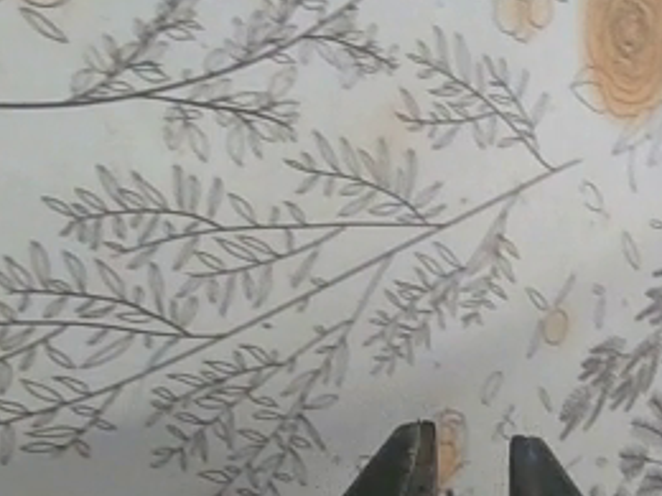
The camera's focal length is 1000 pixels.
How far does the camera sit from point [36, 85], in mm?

155

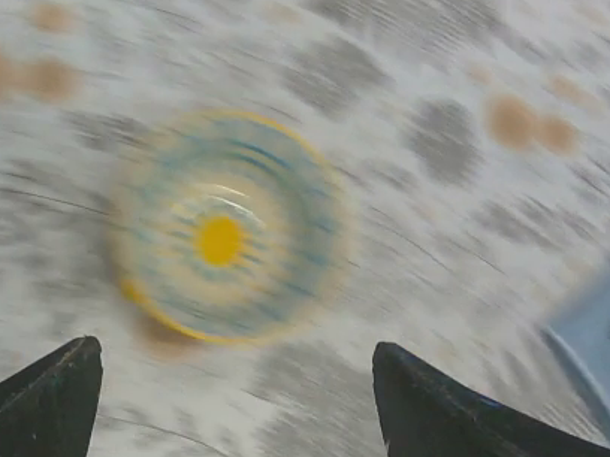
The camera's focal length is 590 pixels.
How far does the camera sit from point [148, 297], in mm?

285

